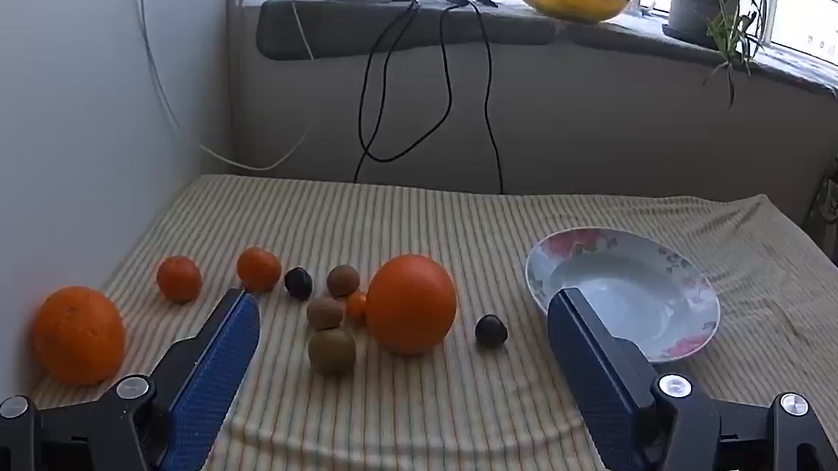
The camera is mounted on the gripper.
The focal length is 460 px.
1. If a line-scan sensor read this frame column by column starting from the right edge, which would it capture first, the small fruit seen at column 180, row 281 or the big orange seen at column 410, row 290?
the big orange
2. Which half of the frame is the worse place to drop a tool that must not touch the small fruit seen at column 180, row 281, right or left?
left
